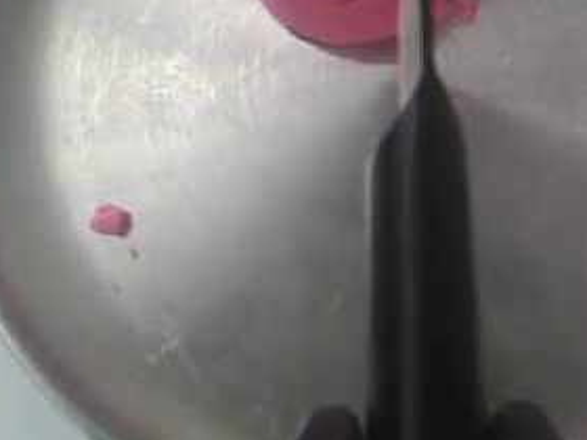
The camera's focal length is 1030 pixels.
Which one is deeper in the image, the tiny pink crumb at pixel (110, 216) or the black knife at pixel (420, 252)?
tiny pink crumb
how far away is the surface at (82, 256) from the camera in this shot
Answer in meters. Just the number.
0.299
Please tell me the depth of the surface at (244, 118) as seen from the camera. Answer in meters. Just the number.
0.303
Estimate how far from the lens the surface at (334, 382) is. Answer in meters. Just the number.
0.275
whats closer to the camera the surface at (26, 72) or the surface at (506, 371)
surface at (506, 371)
the surface at (143, 313) further than 0.45 m from cam
No
Give me the range from the camera to the surface at (506, 246). Answer in meters. Just the number.
0.279
